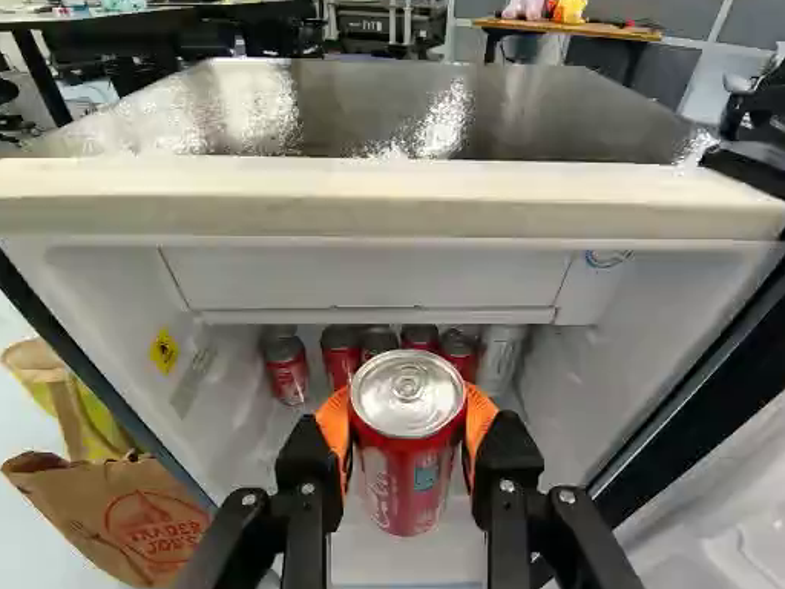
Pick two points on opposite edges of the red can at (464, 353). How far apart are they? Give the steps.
Actual size ≈ 6.5 cm
Opposite edges: (444, 332), (476, 366)
Apparent size = √((476 - 444)² + (366 - 332)²) = 47 px
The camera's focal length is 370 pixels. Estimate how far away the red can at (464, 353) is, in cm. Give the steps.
Distance from the camera = focal length × actual size / apparent size = 370 × 6.5 / 47 = 51.2 cm
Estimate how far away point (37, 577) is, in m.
0.724
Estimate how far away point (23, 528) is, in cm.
78.8
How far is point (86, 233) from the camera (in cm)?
18.1
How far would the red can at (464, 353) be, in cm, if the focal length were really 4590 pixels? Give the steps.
Distance from the camera = focal length × actual size / apparent size = 4590 × 6.5 / 47 = 634.8 cm
